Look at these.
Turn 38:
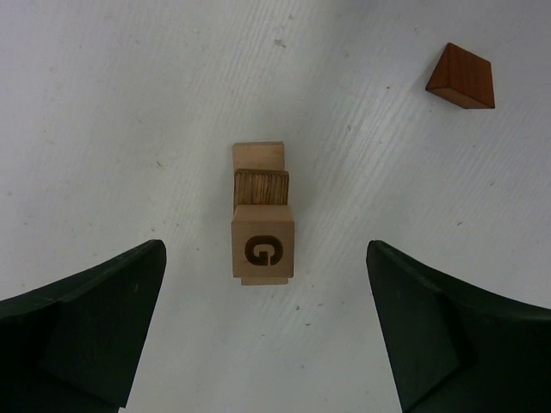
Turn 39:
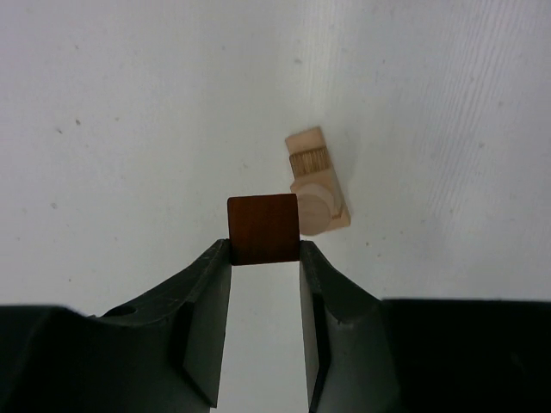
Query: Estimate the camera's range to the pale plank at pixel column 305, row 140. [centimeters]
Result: roughly 28.4 centimetres
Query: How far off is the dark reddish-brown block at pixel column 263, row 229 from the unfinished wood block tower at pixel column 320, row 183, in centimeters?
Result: roughly 11.0 centimetres
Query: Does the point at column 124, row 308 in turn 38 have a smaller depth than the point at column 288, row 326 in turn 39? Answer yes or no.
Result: yes
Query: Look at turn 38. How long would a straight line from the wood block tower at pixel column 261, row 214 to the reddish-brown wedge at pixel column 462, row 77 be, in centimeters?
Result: roughly 13.9 centimetres
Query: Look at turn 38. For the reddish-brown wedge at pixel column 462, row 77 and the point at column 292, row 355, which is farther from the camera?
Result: the point at column 292, row 355
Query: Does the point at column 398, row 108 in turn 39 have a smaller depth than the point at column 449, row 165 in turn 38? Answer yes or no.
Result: no
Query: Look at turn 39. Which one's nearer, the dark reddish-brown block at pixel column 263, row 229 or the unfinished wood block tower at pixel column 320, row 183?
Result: the dark reddish-brown block
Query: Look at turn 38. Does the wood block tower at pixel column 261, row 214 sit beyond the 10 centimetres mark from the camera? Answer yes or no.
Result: yes
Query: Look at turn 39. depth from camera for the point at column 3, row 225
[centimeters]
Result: roughly 41.2 centimetres
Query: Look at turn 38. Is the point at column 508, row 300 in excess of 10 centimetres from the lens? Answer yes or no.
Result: no
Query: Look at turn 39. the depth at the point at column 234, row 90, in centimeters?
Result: roughly 30.0 centimetres
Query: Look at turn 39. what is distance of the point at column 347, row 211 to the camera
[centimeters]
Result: roughly 30.6 centimetres
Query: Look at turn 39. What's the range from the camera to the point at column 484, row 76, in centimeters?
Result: roughly 25.4 centimetres
